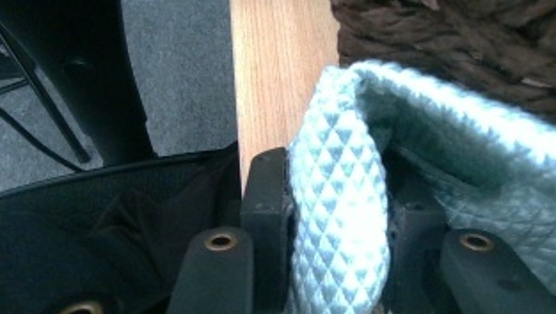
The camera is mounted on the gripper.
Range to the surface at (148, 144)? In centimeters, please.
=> about 42.7 centimeters
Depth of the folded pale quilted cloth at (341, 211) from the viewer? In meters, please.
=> about 0.073 meters
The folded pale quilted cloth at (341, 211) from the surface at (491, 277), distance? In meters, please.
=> about 0.027 meters
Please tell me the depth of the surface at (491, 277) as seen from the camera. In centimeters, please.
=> about 5.9 centimeters
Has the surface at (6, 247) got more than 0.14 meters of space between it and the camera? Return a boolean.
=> true
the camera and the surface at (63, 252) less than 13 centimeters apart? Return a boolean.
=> false
